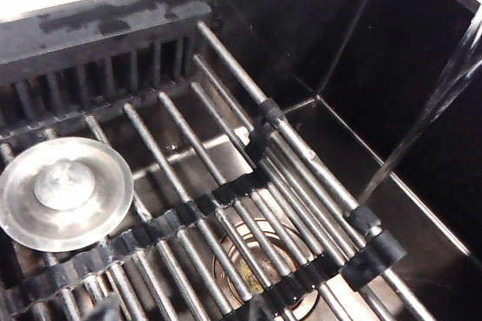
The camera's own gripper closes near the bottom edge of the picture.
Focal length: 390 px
Input: If I wanted my jaws lined up with the round metal drain stopper at pixel column 64, row 193, how far would I slide sideways in cm? Just the number. Use signs: + is right.
Output: -9.3
Input: Camera-to-round metal drain stopper at pixel column 64, row 193 range in cm? Just the number.
Output: 25.3
